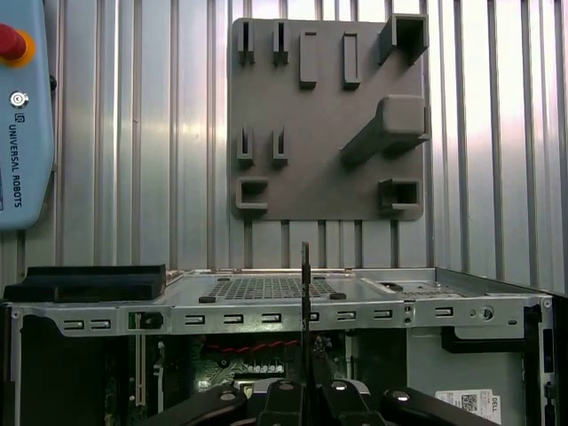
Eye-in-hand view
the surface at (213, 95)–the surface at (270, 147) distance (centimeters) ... 8.4
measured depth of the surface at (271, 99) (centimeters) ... 37.3
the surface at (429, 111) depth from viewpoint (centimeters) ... 35.8
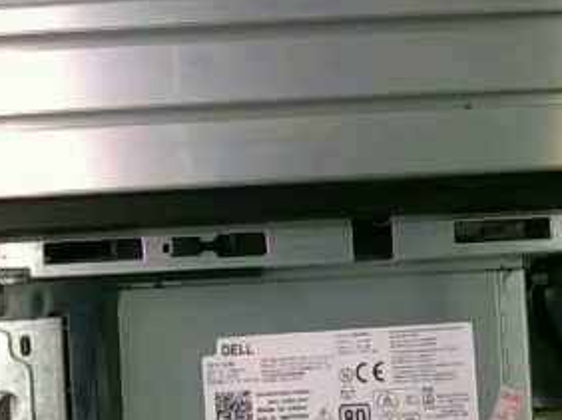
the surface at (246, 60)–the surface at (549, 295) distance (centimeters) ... 18.5
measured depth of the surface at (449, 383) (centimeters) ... 21.8
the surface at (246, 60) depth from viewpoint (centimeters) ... 39.8
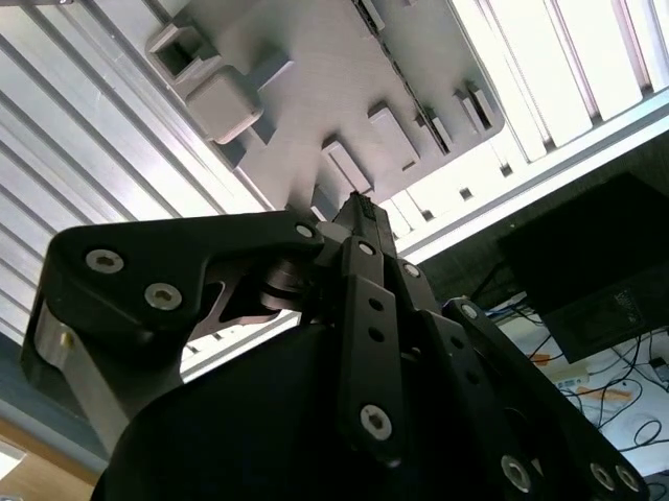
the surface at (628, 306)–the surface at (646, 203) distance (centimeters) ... 27.8
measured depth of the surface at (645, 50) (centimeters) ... 30.9
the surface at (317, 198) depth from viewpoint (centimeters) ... 35.4
